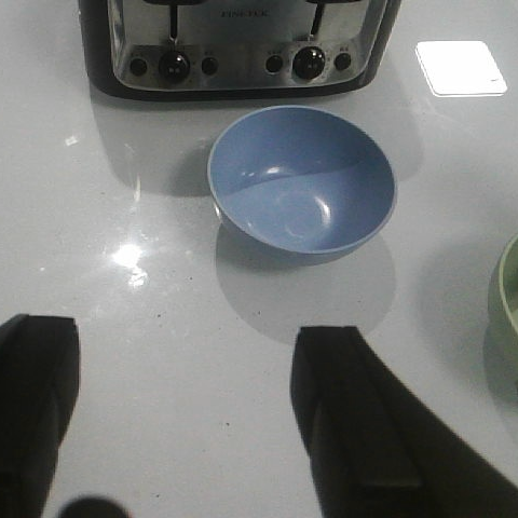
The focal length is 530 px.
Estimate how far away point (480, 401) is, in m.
0.35
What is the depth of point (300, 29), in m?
0.44
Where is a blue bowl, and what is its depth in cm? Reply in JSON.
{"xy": [302, 182], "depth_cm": 43.7}
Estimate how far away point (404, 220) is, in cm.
43.0
